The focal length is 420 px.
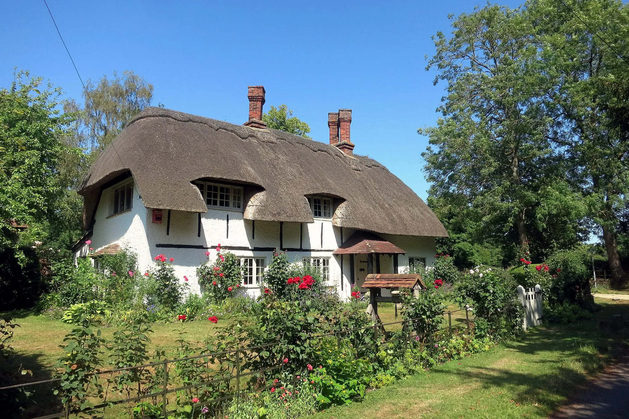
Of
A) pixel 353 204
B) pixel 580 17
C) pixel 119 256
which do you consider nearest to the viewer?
pixel 119 256

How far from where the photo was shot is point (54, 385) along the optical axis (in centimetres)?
579

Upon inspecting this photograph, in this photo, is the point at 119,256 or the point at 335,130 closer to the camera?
the point at 119,256

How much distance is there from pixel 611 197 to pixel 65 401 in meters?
22.2

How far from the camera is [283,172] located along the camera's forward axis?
15844 millimetres

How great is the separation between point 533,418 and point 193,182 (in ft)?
37.1

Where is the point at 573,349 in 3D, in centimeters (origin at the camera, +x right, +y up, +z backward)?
(518, -280, -831)

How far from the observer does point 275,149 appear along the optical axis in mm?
17484

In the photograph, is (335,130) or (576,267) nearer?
(576,267)

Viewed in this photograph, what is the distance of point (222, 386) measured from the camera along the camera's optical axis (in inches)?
188

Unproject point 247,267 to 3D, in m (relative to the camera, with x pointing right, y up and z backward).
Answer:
(-2.31, -2.01, -14.38)

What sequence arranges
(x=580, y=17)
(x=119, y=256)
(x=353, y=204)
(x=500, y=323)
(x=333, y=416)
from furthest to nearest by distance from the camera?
(x=580, y=17) → (x=353, y=204) → (x=119, y=256) → (x=500, y=323) → (x=333, y=416)

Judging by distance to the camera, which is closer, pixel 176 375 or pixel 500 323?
pixel 176 375

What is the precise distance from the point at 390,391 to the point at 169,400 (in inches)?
117

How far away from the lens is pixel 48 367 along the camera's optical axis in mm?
6555

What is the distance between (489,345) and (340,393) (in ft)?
15.5

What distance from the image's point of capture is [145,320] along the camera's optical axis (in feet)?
34.0

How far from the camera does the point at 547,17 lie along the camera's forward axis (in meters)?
22.9

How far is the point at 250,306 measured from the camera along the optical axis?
12.9 m

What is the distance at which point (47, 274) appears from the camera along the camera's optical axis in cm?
1653

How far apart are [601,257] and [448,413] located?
30.8 meters

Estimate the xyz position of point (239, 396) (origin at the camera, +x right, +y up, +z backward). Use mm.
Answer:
(-853, -2132, -4738)

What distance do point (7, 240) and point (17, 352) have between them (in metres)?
4.68
